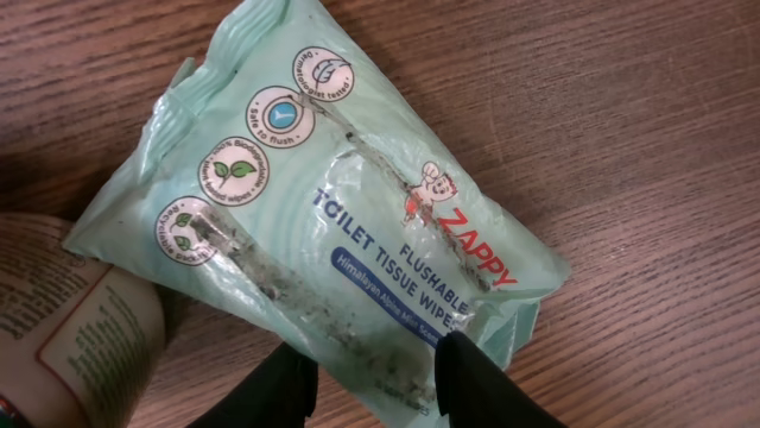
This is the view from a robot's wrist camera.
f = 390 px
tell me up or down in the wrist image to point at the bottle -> Up
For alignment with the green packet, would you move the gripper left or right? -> Left
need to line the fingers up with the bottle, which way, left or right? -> Left
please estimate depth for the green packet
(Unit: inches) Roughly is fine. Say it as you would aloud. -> Three inches
